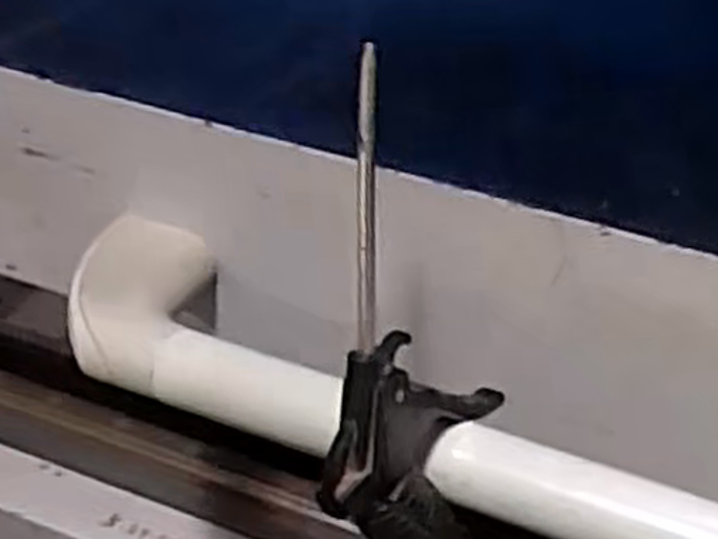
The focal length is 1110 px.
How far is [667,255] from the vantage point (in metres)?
0.426

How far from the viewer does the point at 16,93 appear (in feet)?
1.842

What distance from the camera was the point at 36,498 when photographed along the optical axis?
0.835 metres

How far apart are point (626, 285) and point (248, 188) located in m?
0.182

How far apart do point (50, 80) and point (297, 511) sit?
37.2 centimetres

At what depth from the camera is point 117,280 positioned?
517 millimetres

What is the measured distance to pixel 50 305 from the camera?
35.76 inches

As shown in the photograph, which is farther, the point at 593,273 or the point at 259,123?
the point at 259,123

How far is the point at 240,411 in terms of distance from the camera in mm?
476

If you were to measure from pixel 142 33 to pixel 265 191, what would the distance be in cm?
8.5

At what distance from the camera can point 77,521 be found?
2.660 feet

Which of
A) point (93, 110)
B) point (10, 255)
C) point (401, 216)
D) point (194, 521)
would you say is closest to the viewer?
point (401, 216)

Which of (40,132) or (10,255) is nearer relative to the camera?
(40,132)

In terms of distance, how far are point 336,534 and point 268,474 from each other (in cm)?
6.8

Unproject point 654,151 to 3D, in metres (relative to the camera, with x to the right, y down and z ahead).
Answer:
(0.140, -0.056, 0.519)

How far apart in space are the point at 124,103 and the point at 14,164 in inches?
3.78

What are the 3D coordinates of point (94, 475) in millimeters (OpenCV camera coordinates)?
(-194, 153, 846)

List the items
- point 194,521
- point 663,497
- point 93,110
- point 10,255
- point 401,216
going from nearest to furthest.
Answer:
point 663,497 → point 401,216 → point 93,110 → point 10,255 → point 194,521

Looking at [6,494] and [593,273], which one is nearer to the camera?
[593,273]

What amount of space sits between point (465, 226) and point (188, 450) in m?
0.430

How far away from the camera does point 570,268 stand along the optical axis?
44.6cm

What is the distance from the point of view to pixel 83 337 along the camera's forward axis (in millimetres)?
513

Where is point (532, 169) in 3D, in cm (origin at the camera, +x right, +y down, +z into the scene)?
(8.3, -4.8, 53.3)
